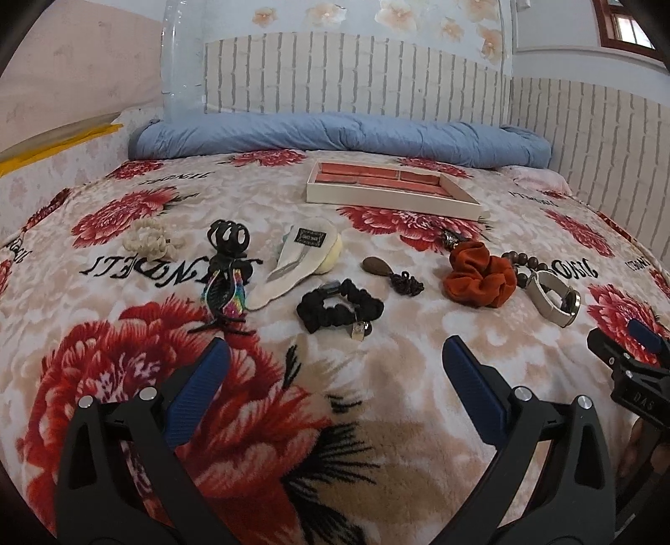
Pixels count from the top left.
measured depth of the white-strapped watch at [555, 296]:
25 cm
the rolled blue quilt at [344, 138] depth estimate:
90 cm
sensor-to-orange scrunchie at [480, 275] distance:
24 cm
the black scrunchie at [339, 308] depth estimate:
19 cm
real distance the orange scrunchie at [480, 275] to the brown pendant at [377, 266]:
11 cm
closer to camera (the spot at pixel [320, 412] vs the cream pouch at [297, 256]):
The spot at pixel [320, 412]
camera depth of the spot at pixel [503, 137]:
89 cm
which nearer the rainbow strap at [226, 294] or the brown pendant at [377, 266]:
The rainbow strap
